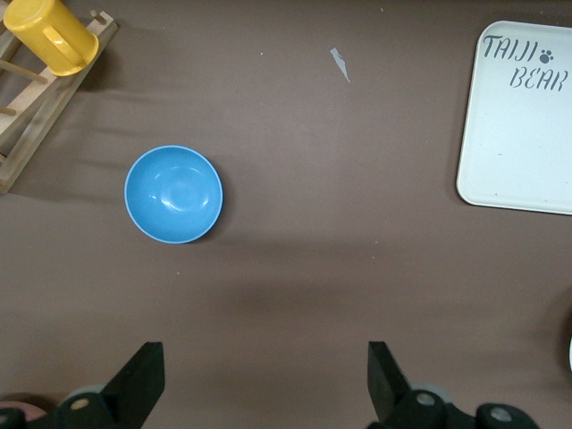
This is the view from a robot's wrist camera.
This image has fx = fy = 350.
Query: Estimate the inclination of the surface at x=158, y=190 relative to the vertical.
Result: 59°
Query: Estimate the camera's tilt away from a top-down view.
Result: 6°
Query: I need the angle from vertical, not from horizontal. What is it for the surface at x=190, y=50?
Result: 90°
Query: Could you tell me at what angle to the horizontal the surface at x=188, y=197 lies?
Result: 2°
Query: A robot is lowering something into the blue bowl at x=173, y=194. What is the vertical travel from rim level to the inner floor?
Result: 0.039 metres
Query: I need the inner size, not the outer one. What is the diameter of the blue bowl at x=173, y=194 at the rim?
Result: 0.123 metres
